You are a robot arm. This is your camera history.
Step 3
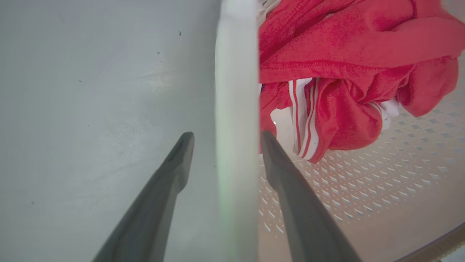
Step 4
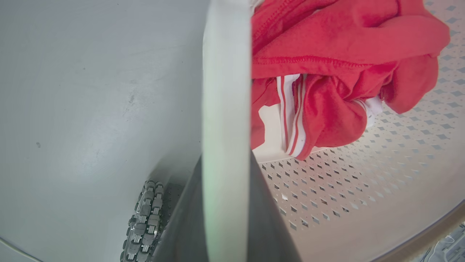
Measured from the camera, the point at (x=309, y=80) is 194 millimeters away.
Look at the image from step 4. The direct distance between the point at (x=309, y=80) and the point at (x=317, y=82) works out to 11 millimeters.
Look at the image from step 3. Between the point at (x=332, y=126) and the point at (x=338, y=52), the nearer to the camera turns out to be the point at (x=338, y=52).
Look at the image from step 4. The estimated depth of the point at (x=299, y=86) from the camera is 205 millimeters.
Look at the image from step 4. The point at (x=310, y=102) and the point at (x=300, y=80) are 28 millimeters apart.
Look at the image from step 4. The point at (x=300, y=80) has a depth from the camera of 203 millimeters.
